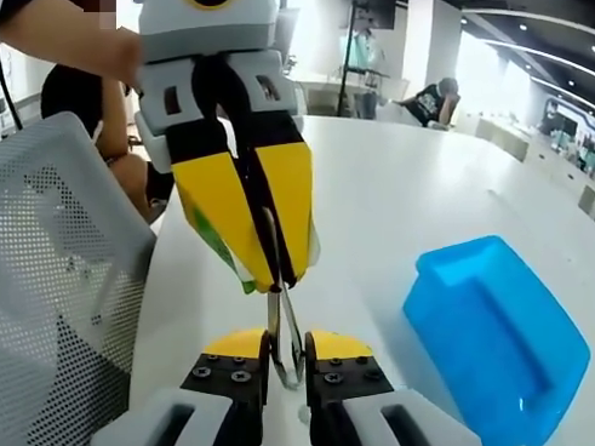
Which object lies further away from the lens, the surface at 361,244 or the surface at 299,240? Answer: the surface at 361,244
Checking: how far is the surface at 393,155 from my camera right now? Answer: 492 millimetres from the camera.
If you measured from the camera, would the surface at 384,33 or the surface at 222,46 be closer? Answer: The surface at 222,46, it seems.
